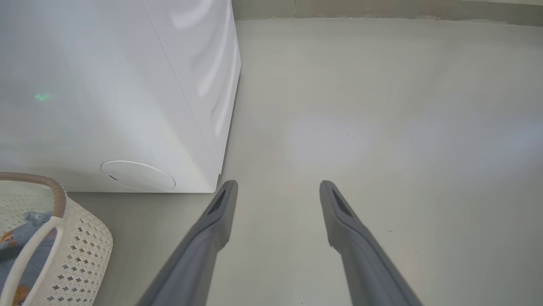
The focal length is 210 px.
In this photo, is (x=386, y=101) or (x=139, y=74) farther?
(x=386, y=101)

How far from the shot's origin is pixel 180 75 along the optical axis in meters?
0.243

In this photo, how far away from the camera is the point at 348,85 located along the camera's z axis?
1.849 ft

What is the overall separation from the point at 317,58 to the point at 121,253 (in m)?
0.678

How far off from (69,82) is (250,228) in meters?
0.303

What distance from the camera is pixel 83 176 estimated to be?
0.336 metres

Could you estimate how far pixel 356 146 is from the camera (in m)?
0.447

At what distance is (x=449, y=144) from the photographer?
1.436 ft

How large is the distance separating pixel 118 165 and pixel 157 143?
10.2cm

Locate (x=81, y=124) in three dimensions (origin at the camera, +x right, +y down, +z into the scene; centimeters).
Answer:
(-22.0, -3.5, 22.8)

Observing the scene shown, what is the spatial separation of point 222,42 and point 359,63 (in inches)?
16.34

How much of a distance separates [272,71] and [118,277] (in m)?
0.584

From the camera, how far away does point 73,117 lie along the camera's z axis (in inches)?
8.62

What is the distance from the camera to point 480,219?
1.133ft

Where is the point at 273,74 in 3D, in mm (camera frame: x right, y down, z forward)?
(1, -232, 603)

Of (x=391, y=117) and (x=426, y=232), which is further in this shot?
(x=391, y=117)

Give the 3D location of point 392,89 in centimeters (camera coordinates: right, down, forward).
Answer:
(31.3, -17.0, 54.5)

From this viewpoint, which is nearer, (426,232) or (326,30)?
(426,232)

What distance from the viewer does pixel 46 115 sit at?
215mm

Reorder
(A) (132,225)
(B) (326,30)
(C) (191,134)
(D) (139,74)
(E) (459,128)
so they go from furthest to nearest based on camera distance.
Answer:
(B) (326,30), (E) (459,128), (A) (132,225), (C) (191,134), (D) (139,74)

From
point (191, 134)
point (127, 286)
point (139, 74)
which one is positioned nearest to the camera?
point (139, 74)

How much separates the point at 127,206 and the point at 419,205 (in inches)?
21.31

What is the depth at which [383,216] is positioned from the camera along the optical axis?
359mm
